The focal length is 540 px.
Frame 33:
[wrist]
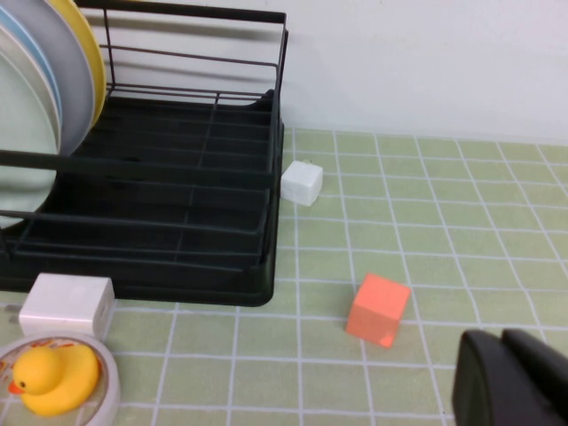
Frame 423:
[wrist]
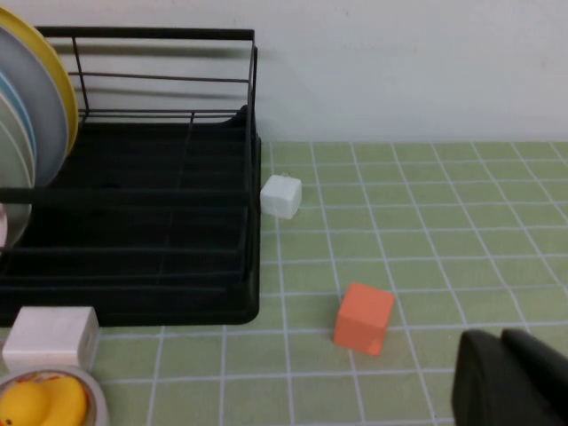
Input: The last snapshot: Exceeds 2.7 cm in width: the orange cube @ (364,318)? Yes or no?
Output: yes
